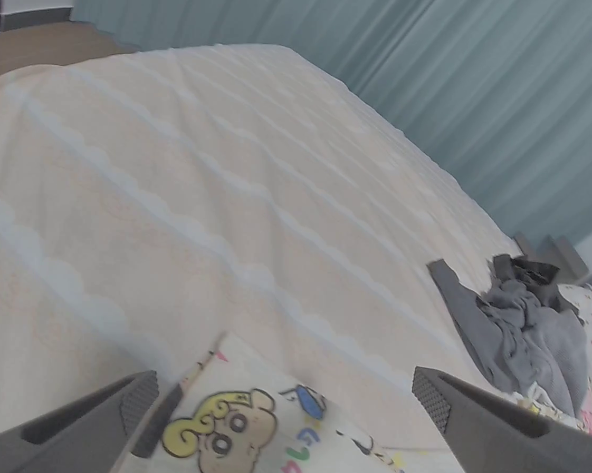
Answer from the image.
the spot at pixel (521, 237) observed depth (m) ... 1.409
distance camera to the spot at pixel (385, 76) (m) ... 1.069
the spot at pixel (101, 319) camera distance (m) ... 0.106
